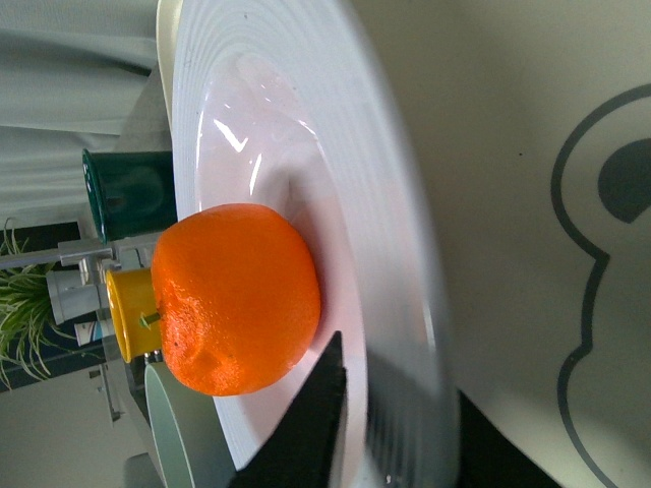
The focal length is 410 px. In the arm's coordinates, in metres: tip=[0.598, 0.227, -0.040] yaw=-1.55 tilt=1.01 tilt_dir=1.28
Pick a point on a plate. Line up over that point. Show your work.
Plate: at (295, 131)
Where the gripper would land: (429, 317)
Gap right in the picture ≈ -0.064 m
Gap up in the picture ≈ 0.050 m
Picture right, in the arm's axes = (cos(yaw), sin(yaw)) = (cos(-1.55), sin(-1.55)) = (0.021, -1.000)
Picture up, in the arm's axes = (-sin(yaw), cos(yaw)) = (1.000, 0.021)
Move = gap right × picture right + gap up × picture up = -0.064 × (0.021, -1.000) + 0.050 × (1.000, 0.021) = (0.049, 0.065) m
New position = tip + move = (0.598, 0.227) + (0.049, 0.065) = (0.647, 0.292) m
Distance to move = √(0.049² + 0.065²) = 0.081 m
Already lined up (within 0.02 m)? 0.081 ≥ 0.02, so no
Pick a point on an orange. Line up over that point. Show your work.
Orange: at (236, 299)
Where the gripper would land: (429, 317)
Gap right in the picture ≈ -0.046 m
Gap up in the picture ≈ -0.003 m
Picture right, in the arm's axes = (cos(yaw), sin(yaw)) = (cos(-1.55), sin(-1.55)) = (0.021, -1.000)
Picture up, in the arm's axes = (-sin(yaw), cos(yaw)) = (1.000, 0.021)
Move = gap right × picture right + gap up × picture up = -0.046 × (0.021, -1.000) + (-0.003) × (1.000, 0.021) = (-0.004, 0.046) m
New position = tip + move = (0.598, 0.227) + (-0.004, 0.046) = (0.594, 0.273) m
Distance to move = √((-0.004)² + 0.046²) = 0.046 m
Already lined up (within 0.02 m)? 0.046 ≥ 0.02, so no
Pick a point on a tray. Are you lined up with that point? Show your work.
Tray: at (530, 154)
Where the gripper would land: (429, 317)
Gap right in the picture ≈ 0.024 m
Gap up in the picture ≈ 0.046 m
Picture right, in the arm's axes = (cos(yaw), sin(yaw)) = (cos(-1.55), sin(-1.55)) = (0.021, -1.000)
Picture up, in the arm's axes = (-sin(yaw), cos(yaw)) = (1.000, 0.021)
Move = gap right × picture right + gap up × picture up = 0.024 × (0.021, -1.000) + 0.046 × (1.000, 0.021) = (0.047, -0.023) m
New position = tip + move = (0.598, 0.227) + (0.047, -0.023) = (0.645, 0.204) m
Distance to move = √(0.047² + (-0.023)²) = 0.052 m
Lined up (within 0.02 m)? 0.052 ≥ 0.02, so no
